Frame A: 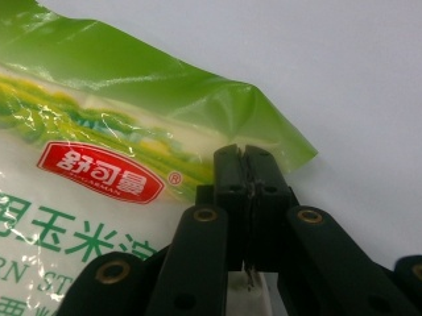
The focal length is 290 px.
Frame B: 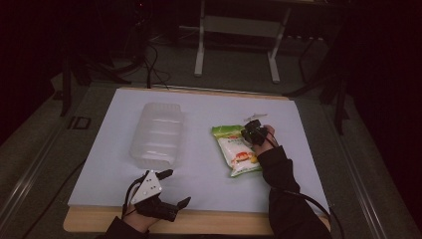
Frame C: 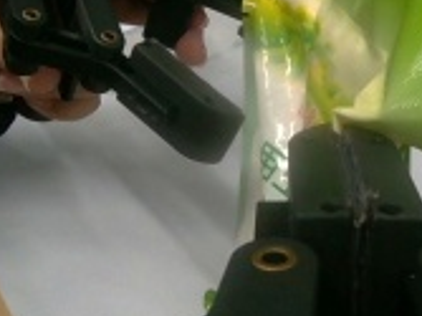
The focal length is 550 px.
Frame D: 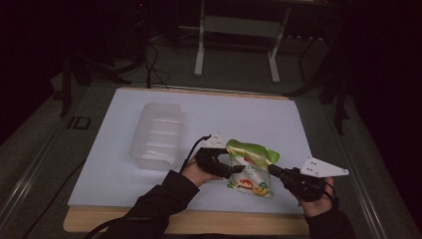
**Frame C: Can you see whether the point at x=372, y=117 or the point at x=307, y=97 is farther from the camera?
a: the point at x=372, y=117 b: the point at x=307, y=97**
b

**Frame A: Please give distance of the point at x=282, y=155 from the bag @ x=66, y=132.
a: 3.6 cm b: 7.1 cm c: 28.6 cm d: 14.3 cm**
b

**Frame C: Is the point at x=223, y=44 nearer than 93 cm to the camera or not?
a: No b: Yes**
b

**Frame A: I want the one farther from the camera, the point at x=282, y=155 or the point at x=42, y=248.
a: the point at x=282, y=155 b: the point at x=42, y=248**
a

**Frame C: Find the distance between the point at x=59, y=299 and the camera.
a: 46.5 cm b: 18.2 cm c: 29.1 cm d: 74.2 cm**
c

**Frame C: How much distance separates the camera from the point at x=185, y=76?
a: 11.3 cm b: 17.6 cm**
b

